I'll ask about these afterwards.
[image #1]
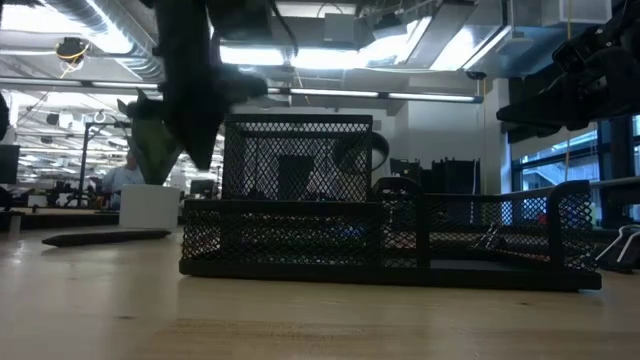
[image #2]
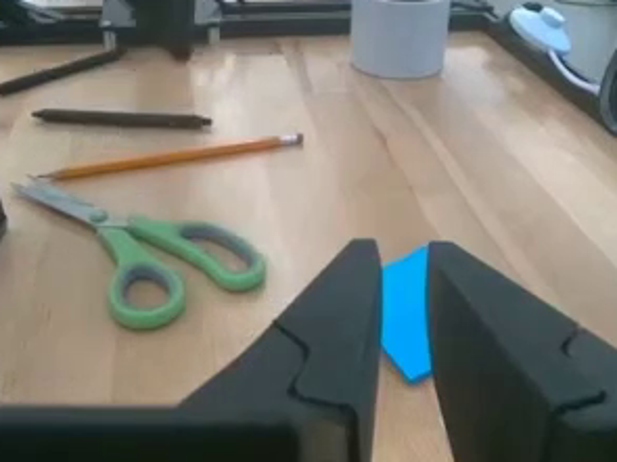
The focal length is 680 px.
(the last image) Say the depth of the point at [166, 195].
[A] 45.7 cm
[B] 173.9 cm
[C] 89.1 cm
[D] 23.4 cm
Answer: A
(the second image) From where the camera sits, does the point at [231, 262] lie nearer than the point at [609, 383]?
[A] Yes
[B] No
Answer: B
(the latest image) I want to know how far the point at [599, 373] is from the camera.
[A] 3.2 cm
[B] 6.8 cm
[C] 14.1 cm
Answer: B
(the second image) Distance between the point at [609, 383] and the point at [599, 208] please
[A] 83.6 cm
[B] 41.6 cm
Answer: B
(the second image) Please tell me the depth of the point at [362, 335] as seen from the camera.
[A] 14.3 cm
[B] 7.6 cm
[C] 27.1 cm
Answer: B
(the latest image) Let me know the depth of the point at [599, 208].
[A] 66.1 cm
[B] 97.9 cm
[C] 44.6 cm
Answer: C
